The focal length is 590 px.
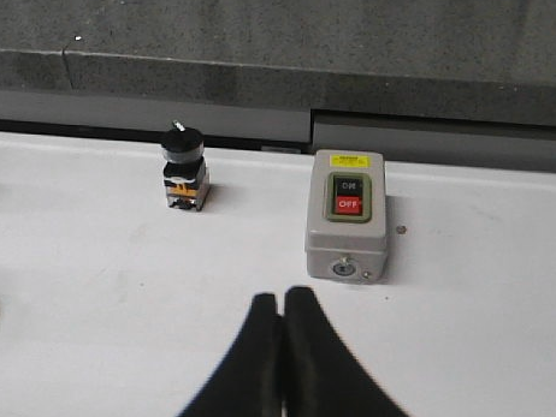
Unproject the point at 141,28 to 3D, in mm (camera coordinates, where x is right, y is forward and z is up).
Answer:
(-129, 551, 170)

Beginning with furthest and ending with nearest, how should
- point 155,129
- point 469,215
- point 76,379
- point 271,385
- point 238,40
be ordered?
1. point 155,129
2. point 238,40
3. point 469,215
4. point 76,379
5. point 271,385

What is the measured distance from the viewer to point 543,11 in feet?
1.888

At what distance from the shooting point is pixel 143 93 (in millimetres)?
530

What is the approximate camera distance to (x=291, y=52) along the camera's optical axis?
515 mm

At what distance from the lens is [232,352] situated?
8.9 cm

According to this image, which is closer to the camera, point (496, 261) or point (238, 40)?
point (496, 261)

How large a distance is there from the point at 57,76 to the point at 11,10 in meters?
0.112

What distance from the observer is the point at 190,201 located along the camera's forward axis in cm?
49.6

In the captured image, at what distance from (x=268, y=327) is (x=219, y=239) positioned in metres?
0.385

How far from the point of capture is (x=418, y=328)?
16.34 inches

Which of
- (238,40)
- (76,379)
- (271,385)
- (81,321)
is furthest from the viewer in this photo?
(238,40)

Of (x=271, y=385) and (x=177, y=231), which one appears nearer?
(x=271, y=385)

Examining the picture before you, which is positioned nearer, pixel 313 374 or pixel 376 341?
pixel 313 374

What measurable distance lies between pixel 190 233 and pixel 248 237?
4.7 centimetres

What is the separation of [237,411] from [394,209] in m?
0.442

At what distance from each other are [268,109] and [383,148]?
113 mm

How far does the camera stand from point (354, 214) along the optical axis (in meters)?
0.424

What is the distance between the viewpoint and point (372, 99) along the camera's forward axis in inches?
19.69

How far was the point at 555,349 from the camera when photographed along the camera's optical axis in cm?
40.3

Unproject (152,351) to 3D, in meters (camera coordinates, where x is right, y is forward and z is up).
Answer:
(-0.084, 0.402, -0.095)

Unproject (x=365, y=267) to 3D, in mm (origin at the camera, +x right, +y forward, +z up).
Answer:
(63, 432, -42)

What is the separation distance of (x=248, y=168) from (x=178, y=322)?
0.579 feet
